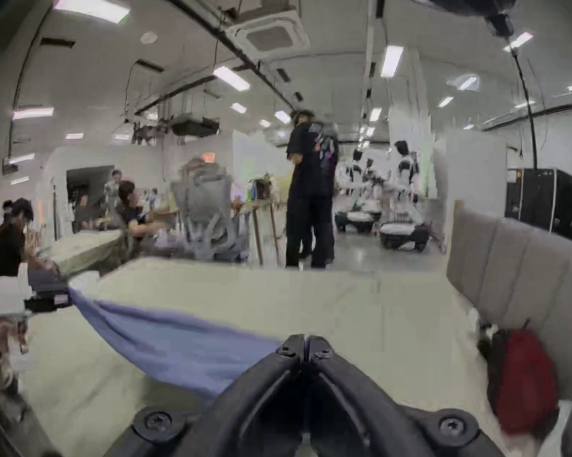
<question>Looking at this photo, what's the depth of the spot at (432, 244)?</question>
<answer>253 centimeters</answer>
<question>Which one is farther, camera-wise: the spot at (414, 148) or the spot at (176, 243)?</question>
<answer>The spot at (414, 148)</answer>
<question>Checking: how far is the spot at (176, 243) from the spot at (432, 244)?</question>
<answer>314 centimeters</answer>
<question>Please report the distance between the lens and the spot at (439, 261).</question>
<answer>200 centimeters</answer>
<question>Could you work out the distance between the spot at (475, 189) and the spot at (432, 392)?</question>
<answer>305 centimeters</answer>
